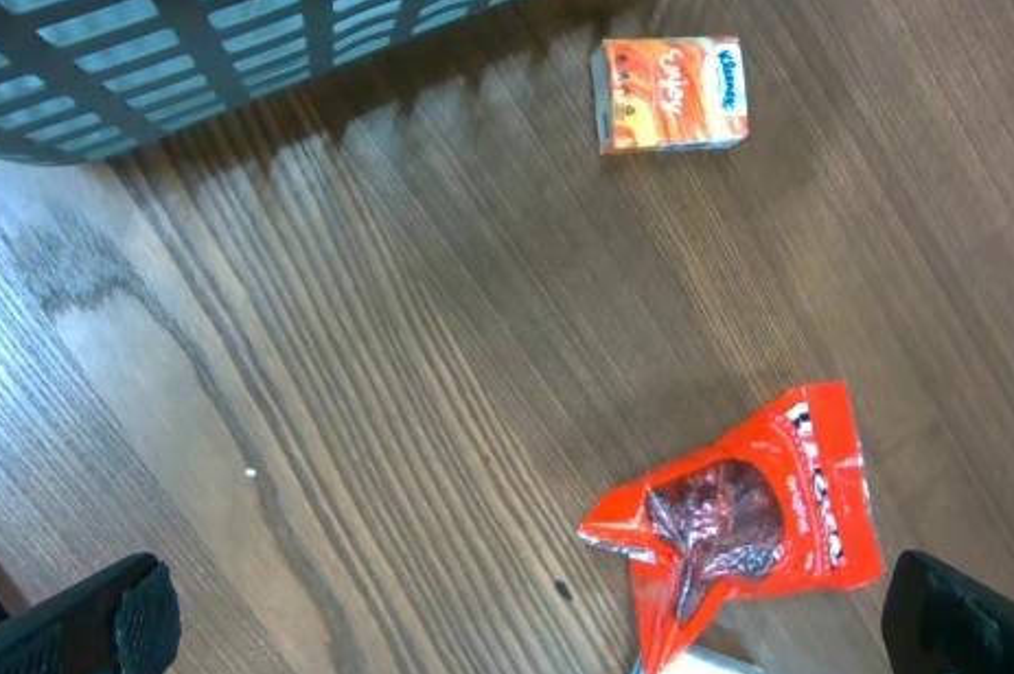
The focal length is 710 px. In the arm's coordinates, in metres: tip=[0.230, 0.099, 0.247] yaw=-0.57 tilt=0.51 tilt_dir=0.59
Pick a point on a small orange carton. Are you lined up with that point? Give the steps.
Small orange carton: pixel (669, 79)
Spot straight below the gripper: (410, 410)
Error right in the image: about 0.122 m
Error up in the image: about 0.166 m
Image right, in the arm's axes = (cos(yaw), sin(yaw)) = (cos(-0.57), sin(-0.57)) = (0.842, -0.540)
Image up, in the arm's axes = (-sin(yaw), cos(yaw)) = (0.540, 0.842)
Move = error right * image right + error up * image up = 0.122 * (0.842, -0.540) + 0.166 * (0.540, 0.842) = (0.192, 0.074) m
Goal = tip + move = (0.230, 0.099) + (0.192, 0.074) = (0.422, 0.173) m
Length of the move = sqrt(0.192^2 + 0.074^2) = 0.206 m
Lined up (within 0.02 m)? 0.206 >= 0.02, so no
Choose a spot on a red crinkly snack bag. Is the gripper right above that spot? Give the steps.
Red crinkly snack bag: pixel (741, 524)
Spot straight below the gripper: (410, 410)
Error right in the image: about 0.157 m
Error up in the image: about -0.052 m
Image right, in the arm's axes = (cos(yaw), sin(yaw)) = (cos(-0.57), sin(-0.57)) = (0.842, -0.540)
Image up, in the arm's axes = (-sin(yaw), cos(yaw)) = (0.540, 0.842)
Move = error right * image right + error up * image up = 0.157 * (0.842, -0.540) + (-0.052) * (0.540, 0.842) = (0.104, -0.129) m
Goal = tip + move = (0.230, 0.099) + (0.104, -0.129) = (0.334, -0.030) m
Length of the move = sqrt(0.104^2 + (-0.129)^2) = 0.166 m
Lined up (within 0.02 m)? 0.166 >= 0.02, so no
